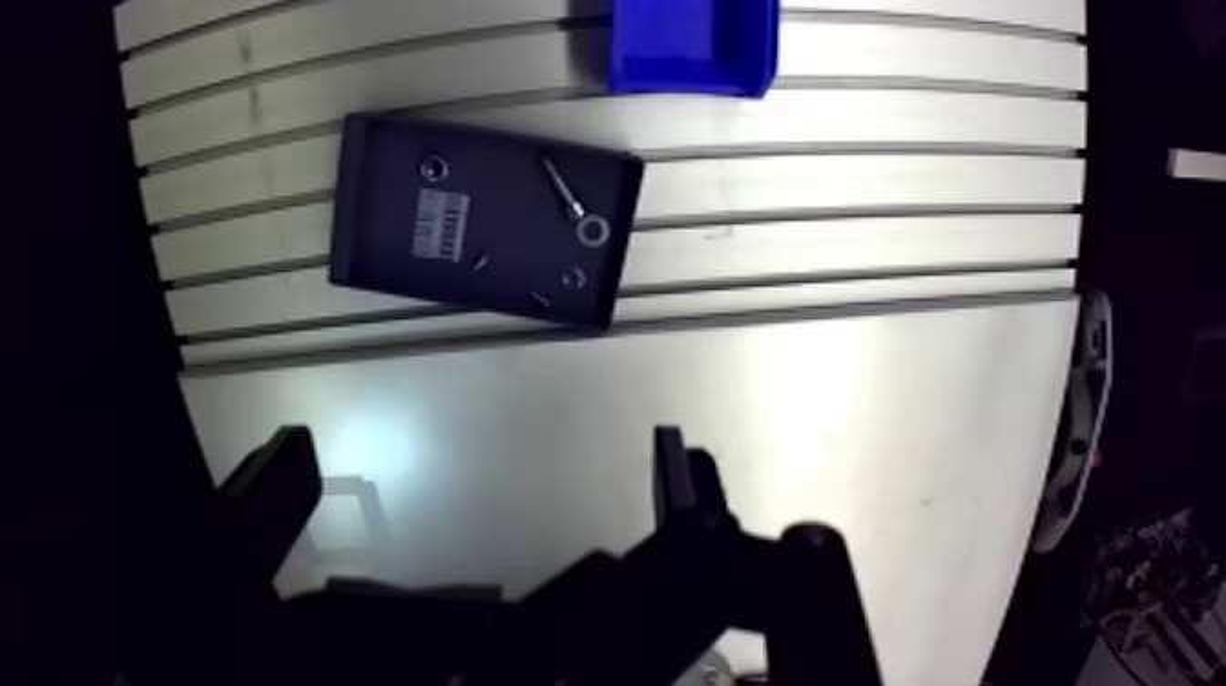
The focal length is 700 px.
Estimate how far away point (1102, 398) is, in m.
0.538
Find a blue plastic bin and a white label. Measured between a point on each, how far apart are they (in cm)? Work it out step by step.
Blue plastic bin: pixel (696, 46), depth: about 45.0 cm
White label: pixel (440, 223), depth: about 49.0 cm
Gap in the image plane: about 21.8 cm
Depth gap = 49.0 - 45.0 = 4.0 cm
Straight-line distance = sqrt(gap in the image plane^2 + depth gap^2) = sqrt(21.8^2 + 4.0^2) = 22.2 cm
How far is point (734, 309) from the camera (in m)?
0.530
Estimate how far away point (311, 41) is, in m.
0.436
